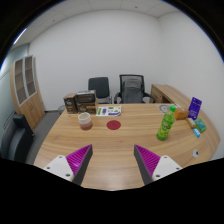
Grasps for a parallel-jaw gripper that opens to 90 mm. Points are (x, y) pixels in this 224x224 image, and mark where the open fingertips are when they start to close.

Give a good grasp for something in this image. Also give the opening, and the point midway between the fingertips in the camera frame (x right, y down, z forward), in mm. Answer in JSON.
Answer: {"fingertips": [[165, 110], [177, 114]], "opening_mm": 67, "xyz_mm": [272, 6, 334]}

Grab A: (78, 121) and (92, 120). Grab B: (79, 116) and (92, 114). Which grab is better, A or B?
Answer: A

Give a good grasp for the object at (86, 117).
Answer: [[78, 122], [92, 118]]

